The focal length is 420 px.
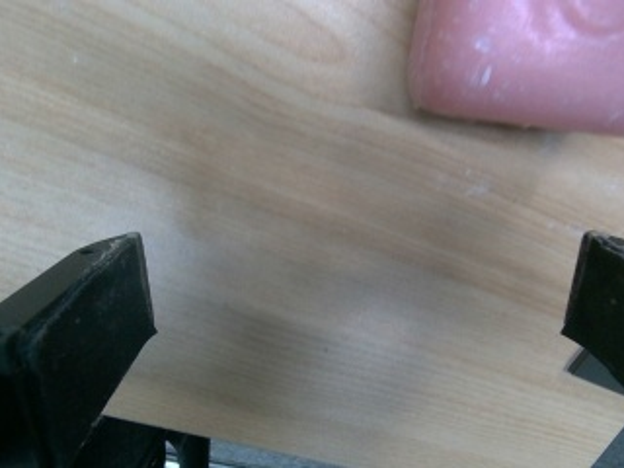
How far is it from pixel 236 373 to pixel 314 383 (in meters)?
0.024

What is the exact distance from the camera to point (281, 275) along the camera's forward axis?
115 mm

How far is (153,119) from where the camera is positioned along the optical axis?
99 millimetres

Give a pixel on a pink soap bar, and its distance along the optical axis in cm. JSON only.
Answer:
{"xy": [562, 59], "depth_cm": 7.1}

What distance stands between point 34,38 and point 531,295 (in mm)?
141

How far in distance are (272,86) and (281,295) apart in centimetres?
5.5

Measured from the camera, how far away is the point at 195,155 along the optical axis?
10.3 cm

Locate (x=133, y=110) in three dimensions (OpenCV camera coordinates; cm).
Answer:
(-4.0, -2.8, 9.8)

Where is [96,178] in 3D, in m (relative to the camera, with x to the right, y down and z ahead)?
(-0.051, -0.013, 0.104)

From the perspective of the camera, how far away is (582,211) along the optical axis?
0.113 meters

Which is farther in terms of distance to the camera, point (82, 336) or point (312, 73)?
point (312, 73)

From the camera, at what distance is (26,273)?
0.367ft

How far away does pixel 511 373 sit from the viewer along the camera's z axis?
0.132m

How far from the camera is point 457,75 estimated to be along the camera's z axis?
0.073 m

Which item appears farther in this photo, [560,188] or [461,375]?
[461,375]

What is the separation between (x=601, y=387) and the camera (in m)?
0.135

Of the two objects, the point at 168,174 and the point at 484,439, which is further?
the point at 484,439

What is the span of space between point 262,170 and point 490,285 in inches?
2.86
